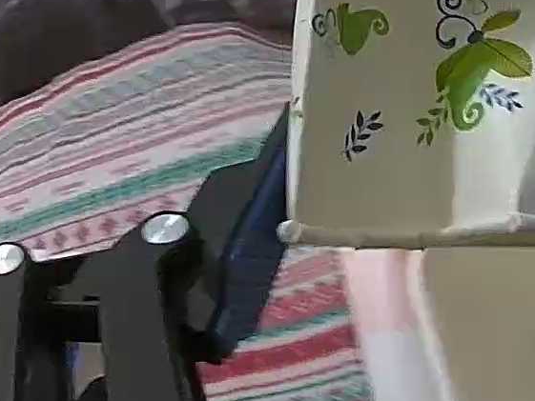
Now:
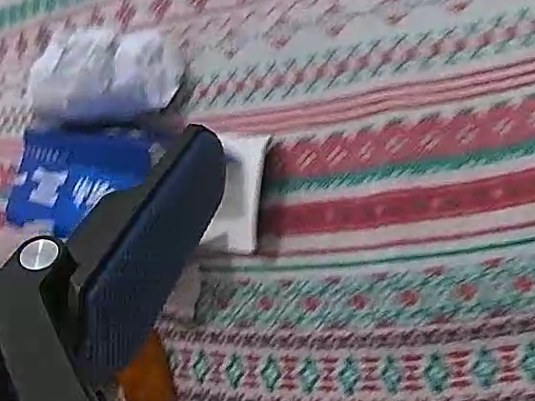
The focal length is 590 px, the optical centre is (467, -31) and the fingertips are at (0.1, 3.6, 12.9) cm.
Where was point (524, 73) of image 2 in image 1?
[313, 267]
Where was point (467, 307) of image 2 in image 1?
out of view
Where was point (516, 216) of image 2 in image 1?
[311, 367]
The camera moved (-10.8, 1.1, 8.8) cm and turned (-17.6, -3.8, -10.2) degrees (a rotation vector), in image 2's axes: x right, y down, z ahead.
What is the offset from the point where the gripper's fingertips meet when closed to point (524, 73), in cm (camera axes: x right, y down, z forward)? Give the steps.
Match in image 1: (313, 267)
Lens distortion: too large to triangulate
Depth by eye ≈ 24.1 cm
Right of the camera = (x - centre x) × depth / focal length = (524 - 467) × 24.1 / 590 = 2.3 cm
Down from the camera = (y - centre y) × depth / focal length = (73 - (-31)) × 24.1 / 590 = 4.2 cm
Offset = (right, down, depth) - fingertips = (2.3, 4.2, 24.1) - (0.1, 3.6, 12.9) = (2.2, 0.6, 11.2) cm
Is that point where the fingertips would close? no
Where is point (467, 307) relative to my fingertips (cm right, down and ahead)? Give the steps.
Match in image 1: out of view, so can't triangulate
Depth by eye ≈ 19.2 cm
Right of the camera ≈ 0.0 cm
Down from the camera ≈ 12.5 cm
Offset = (right, down, depth) - fingertips = (0.0, 12.5, 19.2) - (0.1, 3.6, 12.9) = (-0.1, 8.9, 6.3) cm
Is that point where the fingertips would close? no
